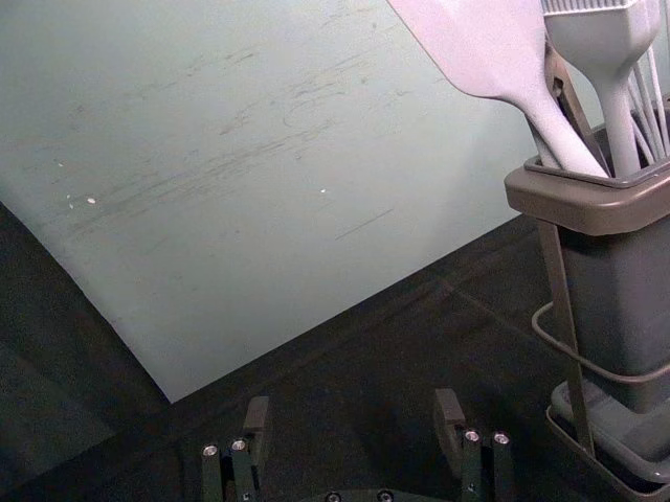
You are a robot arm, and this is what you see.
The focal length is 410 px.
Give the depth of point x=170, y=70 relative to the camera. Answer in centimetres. about 57.5 cm
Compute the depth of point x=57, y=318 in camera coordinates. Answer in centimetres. about 55.9 cm
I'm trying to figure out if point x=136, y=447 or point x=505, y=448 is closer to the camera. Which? point x=505, y=448
